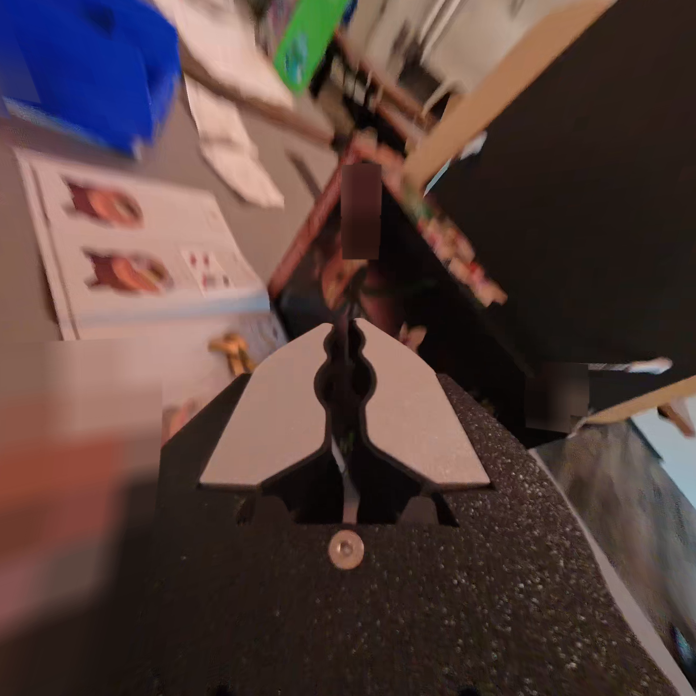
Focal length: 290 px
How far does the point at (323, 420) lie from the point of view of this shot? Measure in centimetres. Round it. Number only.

8

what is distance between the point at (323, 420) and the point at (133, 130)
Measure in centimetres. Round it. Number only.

42

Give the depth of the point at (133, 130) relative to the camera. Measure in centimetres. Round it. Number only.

32

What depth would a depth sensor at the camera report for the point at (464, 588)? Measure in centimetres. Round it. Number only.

4

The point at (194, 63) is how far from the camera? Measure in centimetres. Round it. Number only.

51

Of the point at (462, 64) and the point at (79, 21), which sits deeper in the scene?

point at (462, 64)

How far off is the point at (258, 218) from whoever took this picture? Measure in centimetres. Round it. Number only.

42

